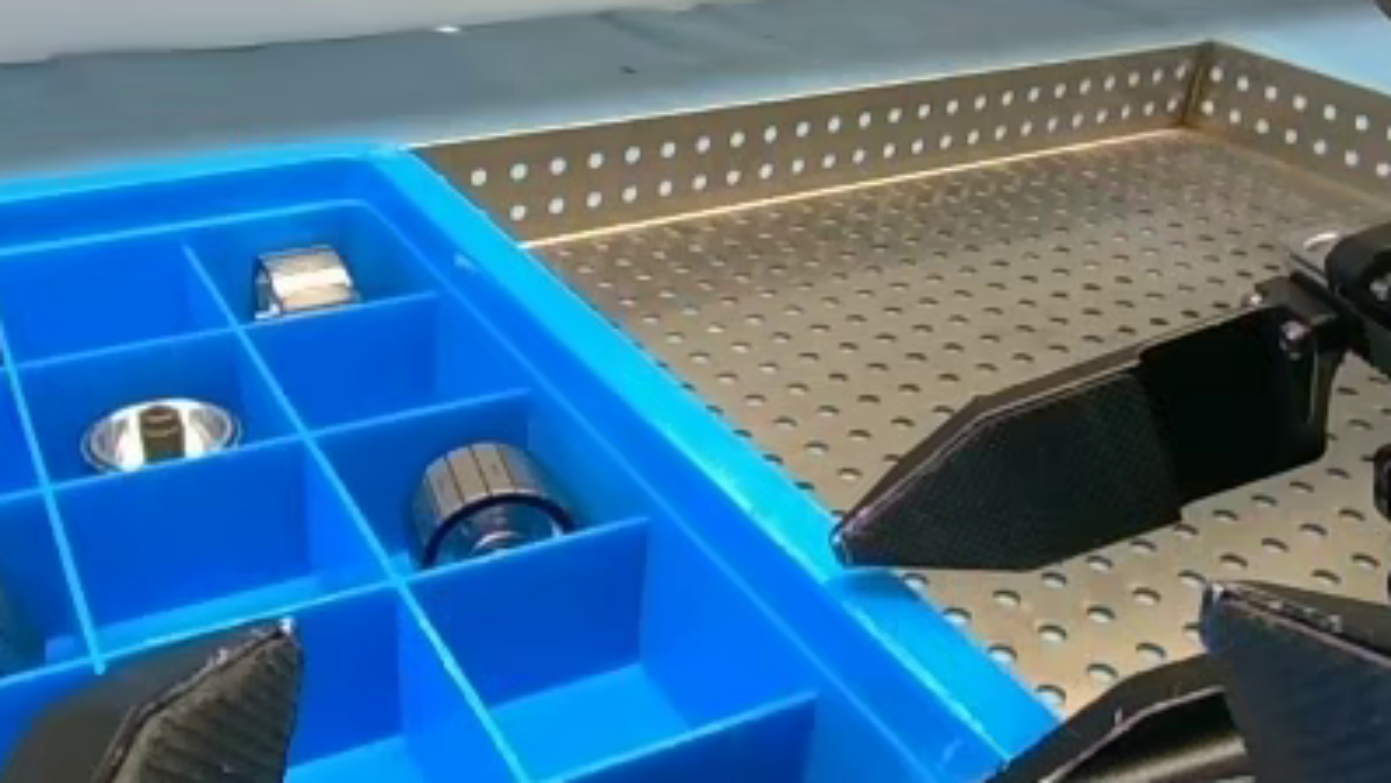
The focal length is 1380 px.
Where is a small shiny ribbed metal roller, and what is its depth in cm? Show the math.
Location: (484, 501)
Endpoints: (412, 516), (548, 482)
Apparent size = sqrt((548 - 412)^2 + (516 - 482)^2) = 140 px
Real size ≈ 2.8 cm
Distance from the camera = focal length * real size / apparent size = 1380 * 2.8 / 140 = 27.6 cm
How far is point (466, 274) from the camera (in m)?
0.327
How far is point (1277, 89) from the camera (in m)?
0.576
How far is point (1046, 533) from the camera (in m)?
0.204
